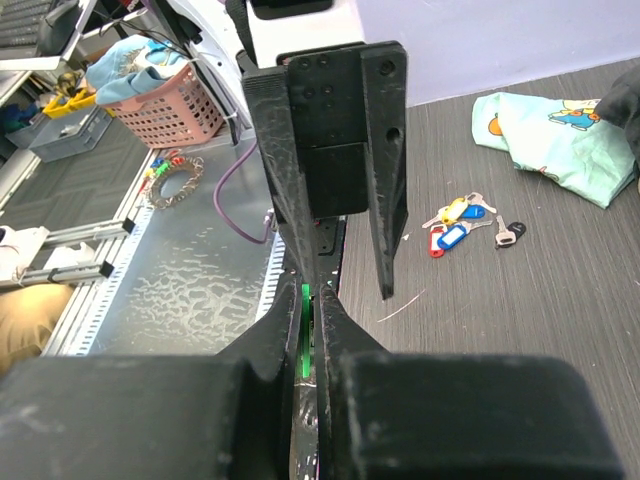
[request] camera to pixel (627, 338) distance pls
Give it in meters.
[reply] About 0.423 m from the camera.
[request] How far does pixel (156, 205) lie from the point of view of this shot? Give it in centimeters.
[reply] The camera is 89.3 cm from pixel (156, 205).
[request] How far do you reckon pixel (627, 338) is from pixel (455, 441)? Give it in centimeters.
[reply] They're about 52.0 cm apart.
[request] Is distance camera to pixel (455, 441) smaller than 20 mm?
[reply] Nope.
